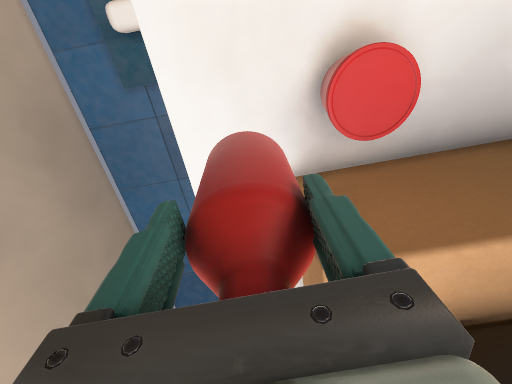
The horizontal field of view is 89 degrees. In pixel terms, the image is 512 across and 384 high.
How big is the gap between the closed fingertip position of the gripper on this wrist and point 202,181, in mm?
36

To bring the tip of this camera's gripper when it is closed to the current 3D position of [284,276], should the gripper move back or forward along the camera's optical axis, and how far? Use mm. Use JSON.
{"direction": "back", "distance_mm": 39}

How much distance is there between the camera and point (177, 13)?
33.3cm

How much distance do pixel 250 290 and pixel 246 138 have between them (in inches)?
5.15

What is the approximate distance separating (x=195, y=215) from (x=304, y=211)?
0.185 ft

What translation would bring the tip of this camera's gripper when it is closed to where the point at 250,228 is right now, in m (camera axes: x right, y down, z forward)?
(0.005, 0.007, -0.035)

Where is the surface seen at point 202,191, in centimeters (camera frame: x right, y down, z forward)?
(-3.1, 0.0, 15.0)

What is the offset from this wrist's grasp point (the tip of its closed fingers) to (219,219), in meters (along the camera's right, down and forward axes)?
(-0.010, 0.004, -0.030)

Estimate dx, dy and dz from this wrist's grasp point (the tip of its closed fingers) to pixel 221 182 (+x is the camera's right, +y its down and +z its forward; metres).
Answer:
(-0.011, -0.015, -0.012)

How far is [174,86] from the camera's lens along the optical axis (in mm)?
374

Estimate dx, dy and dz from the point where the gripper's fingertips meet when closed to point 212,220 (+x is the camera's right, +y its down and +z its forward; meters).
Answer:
(-0.013, 0.004, -0.028)

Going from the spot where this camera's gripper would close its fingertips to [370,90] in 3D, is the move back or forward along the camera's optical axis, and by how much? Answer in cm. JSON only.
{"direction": "forward", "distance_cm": 16.4}

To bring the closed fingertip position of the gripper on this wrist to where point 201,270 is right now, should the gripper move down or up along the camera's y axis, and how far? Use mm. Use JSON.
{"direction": "down", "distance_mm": 30}

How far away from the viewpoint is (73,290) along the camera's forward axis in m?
0.917

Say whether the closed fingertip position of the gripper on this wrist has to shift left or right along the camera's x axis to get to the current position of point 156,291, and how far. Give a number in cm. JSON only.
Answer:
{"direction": "left", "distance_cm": 3.3}

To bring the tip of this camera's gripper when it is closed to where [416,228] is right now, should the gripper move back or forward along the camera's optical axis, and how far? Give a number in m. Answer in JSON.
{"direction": "forward", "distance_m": 0.127}

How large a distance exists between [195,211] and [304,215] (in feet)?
0.186

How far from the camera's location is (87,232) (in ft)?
3.391

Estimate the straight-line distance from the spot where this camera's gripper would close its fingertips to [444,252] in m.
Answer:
0.219

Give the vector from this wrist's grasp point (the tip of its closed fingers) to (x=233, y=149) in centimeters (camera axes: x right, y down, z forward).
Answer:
(-0.8, -4.0, 3.1)
